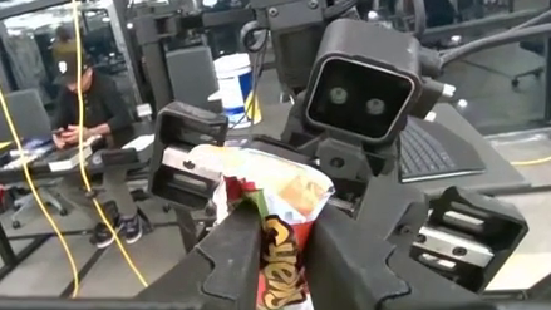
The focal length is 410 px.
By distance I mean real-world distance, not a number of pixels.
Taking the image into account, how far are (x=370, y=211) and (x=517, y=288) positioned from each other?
0.616m

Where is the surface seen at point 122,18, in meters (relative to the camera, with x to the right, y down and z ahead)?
(-1.427, -1.274, 3.624)

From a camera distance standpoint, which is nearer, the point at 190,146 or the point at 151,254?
the point at 190,146

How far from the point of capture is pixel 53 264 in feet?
9.209

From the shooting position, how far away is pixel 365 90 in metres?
0.204

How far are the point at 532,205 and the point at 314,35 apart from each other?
9.059 feet

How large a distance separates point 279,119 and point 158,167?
1.032 meters

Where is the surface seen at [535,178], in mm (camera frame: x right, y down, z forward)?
(1696, 156, 2853)

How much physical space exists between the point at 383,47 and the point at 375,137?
0.047 meters

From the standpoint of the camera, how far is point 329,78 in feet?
0.666

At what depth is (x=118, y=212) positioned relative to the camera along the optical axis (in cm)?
295.3

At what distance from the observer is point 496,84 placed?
11.752 feet

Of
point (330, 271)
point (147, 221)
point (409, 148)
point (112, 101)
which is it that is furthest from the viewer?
point (147, 221)

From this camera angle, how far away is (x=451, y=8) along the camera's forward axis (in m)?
3.424

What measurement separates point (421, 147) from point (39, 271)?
276.2 cm

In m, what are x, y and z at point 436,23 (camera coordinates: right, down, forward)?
(1.313, -1.090, 3.484)

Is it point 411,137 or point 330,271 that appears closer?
point 330,271

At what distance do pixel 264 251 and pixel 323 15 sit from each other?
203 mm

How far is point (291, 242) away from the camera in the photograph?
95mm

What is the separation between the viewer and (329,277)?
0.082m

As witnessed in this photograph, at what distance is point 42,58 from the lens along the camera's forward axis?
369.0cm

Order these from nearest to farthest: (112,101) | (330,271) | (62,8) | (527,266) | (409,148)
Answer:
(330,271) < (527,266) < (409,148) < (112,101) < (62,8)

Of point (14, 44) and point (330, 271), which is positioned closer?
point (330, 271)
